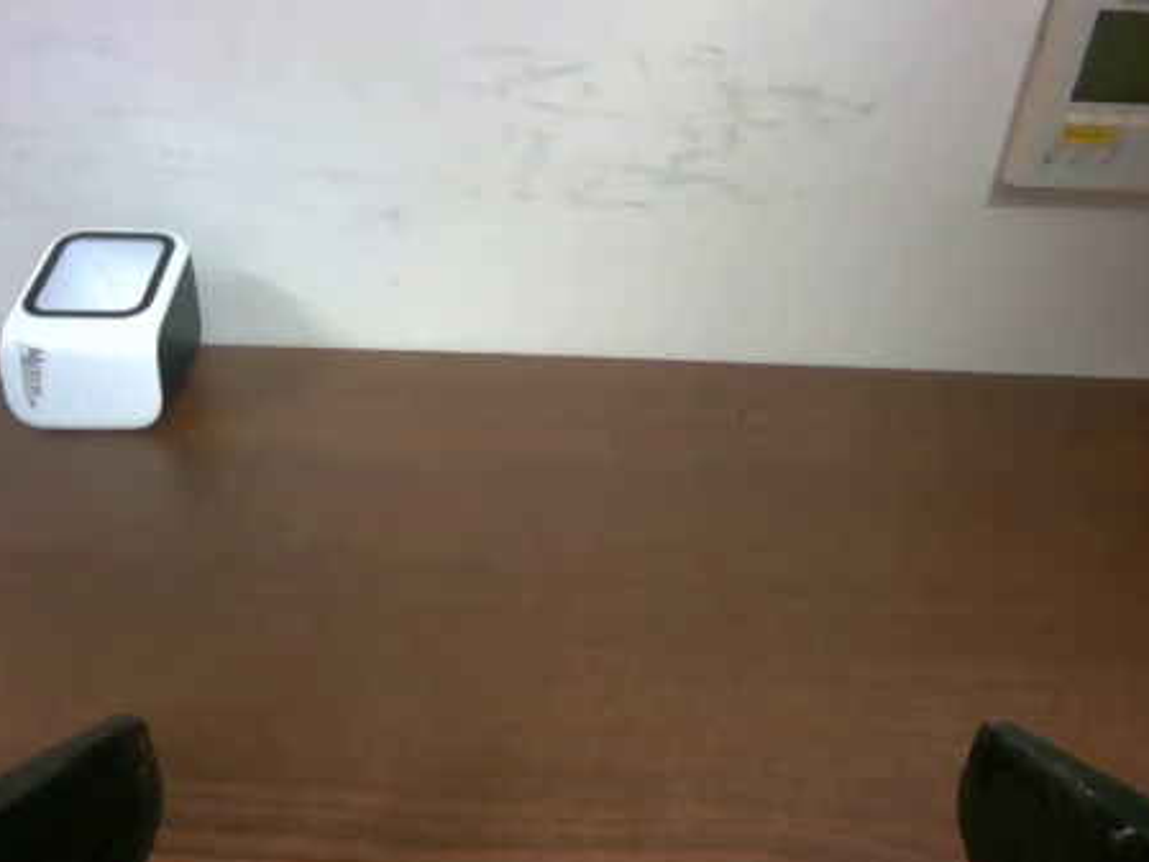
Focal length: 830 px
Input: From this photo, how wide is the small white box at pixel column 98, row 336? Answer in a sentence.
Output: The physical width of the small white box at pixel column 98, row 336 comes out to 11.4 centimeters.
